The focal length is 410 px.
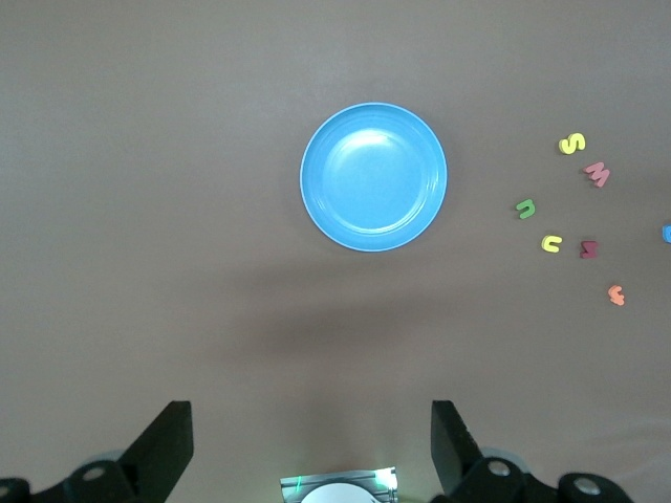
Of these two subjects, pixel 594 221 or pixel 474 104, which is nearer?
pixel 474 104

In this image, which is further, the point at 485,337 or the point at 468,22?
the point at 485,337

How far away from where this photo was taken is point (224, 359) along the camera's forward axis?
2.049ft

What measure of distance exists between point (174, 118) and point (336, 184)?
235mm

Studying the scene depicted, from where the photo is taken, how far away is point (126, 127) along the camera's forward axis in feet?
1.79

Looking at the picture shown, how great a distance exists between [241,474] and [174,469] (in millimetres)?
620

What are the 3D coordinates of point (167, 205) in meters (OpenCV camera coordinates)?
(-0.242, -0.071, 0.570)

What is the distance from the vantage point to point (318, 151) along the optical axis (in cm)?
54.5

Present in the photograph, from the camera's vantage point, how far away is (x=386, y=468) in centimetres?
67.6

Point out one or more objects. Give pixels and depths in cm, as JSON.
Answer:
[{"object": "blue plate", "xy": [373, 177], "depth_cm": 56.1}]

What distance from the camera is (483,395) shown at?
2.128 ft

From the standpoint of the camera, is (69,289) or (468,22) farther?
(69,289)

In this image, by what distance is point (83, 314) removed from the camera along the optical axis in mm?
604

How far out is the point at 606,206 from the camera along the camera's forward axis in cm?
58.4

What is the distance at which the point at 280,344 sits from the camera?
0.62 meters

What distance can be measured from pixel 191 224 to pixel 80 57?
25.5cm

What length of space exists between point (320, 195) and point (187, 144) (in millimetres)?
195

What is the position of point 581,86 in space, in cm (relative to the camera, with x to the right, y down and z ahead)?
(32.9, -23.0, 54.6)
